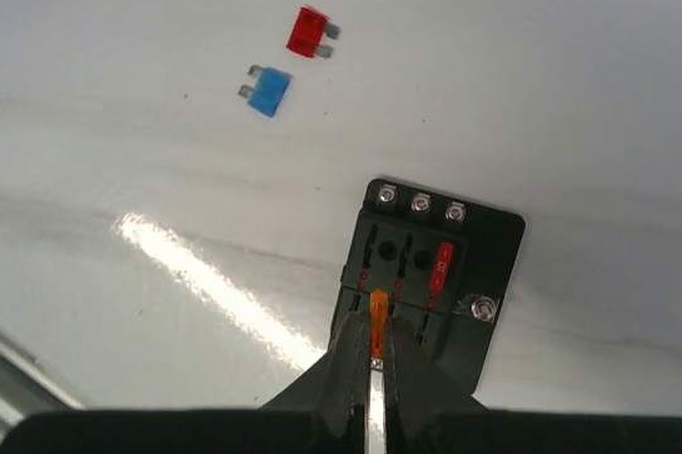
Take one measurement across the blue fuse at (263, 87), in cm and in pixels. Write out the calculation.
Physical size ~ 1.9 cm
Opposite edges: (254, 107), (272, 69)
Size in the image = sqrt((272 - 254)**2 + (107 - 69)**2) = 42 px
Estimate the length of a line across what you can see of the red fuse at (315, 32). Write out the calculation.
Physical size ~ 1.9 cm
Opposite edges: (306, 57), (322, 13)
Size in the image = sqrt((322 - 306)**2 + (57 - 13)**2) = 47 px
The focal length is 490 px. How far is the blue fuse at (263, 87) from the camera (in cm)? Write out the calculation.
Depth = focal length * physical size / size in the image = 490 * 1.9 / 42 = 22.2 cm
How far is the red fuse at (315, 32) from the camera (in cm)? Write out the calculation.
Depth = focal length * physical size / size in the image = 490 * 1.9 / 47 = 19.8 cm
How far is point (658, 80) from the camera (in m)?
0.201
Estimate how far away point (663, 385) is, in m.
0.218
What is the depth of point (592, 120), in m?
0.206
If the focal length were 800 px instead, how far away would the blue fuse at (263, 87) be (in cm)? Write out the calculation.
Depth = focal length * physical size / size in the image = 800 * 1.9 / 42 = 36.2 cm
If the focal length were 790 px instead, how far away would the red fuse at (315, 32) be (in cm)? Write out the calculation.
Depth = focal length * physical size / size in the image = 790 * 1.9 / 47 = 31.9 cm
